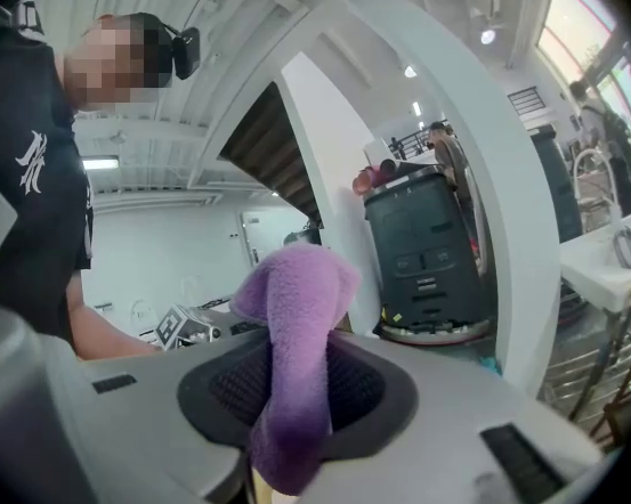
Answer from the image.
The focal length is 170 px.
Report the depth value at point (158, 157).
1.58 m.
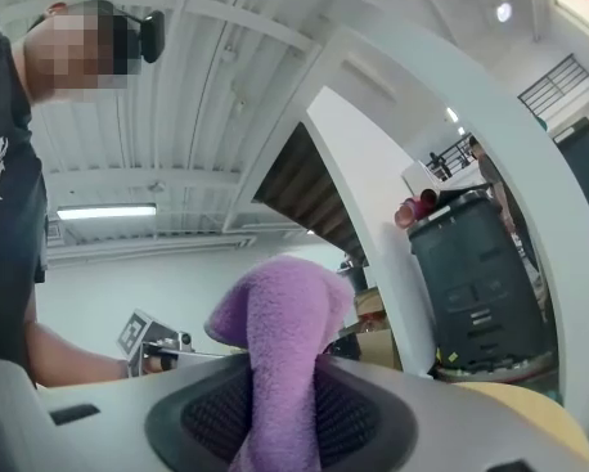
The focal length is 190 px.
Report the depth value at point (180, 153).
1.80 m.
